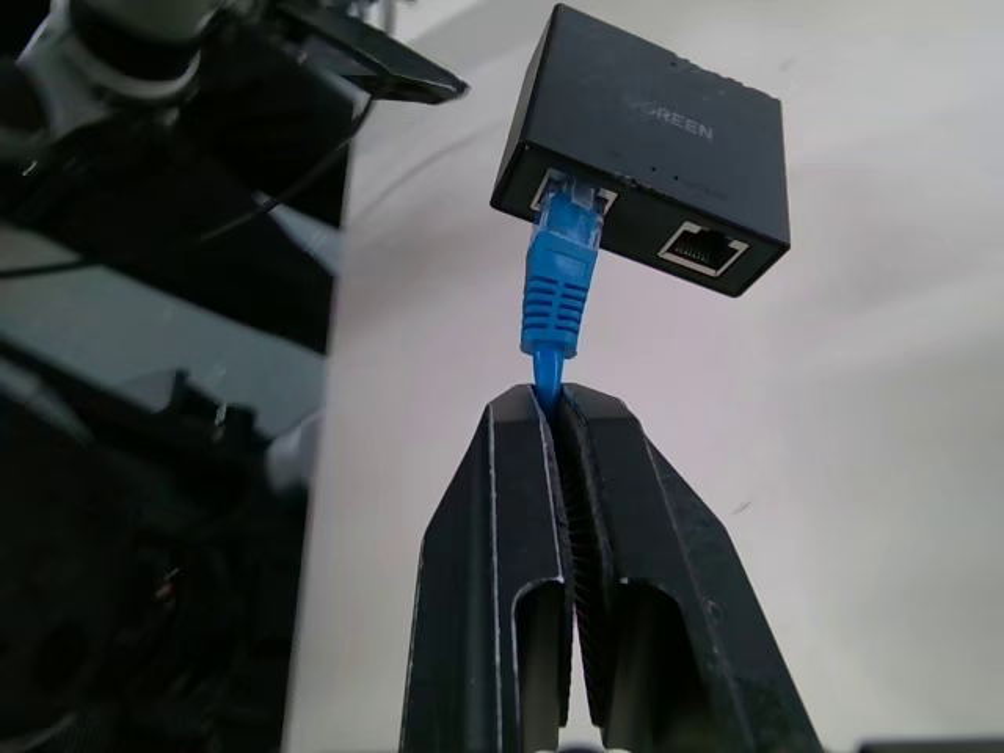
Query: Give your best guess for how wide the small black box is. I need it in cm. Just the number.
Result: 5.4
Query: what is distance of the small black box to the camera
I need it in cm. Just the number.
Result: 11.7
